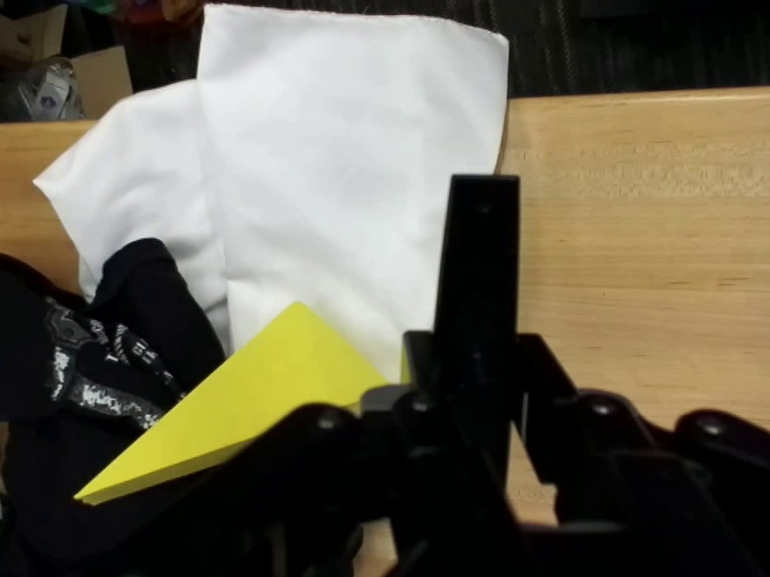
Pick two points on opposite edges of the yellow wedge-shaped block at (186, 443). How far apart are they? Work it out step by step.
Physical size ≈ 15.5 cm
Edge pixels: (94, 504), (344, 340)
Size in pixels = √((344 - 94)² + (504 - 340)²) = 299 px
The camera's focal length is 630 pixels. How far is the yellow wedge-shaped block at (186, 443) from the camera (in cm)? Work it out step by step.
Depth = focal length · physical size / size in pixels = 630 · 15.5 / 299 = 32.7 cm
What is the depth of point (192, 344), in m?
0.37
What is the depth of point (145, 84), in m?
1.38
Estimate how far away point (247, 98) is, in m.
0.36
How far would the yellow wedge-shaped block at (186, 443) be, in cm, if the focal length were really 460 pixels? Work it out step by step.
Depth = focal length · physical size / size in pixels = 460 · 15.5 / 299 = 23.8 cm
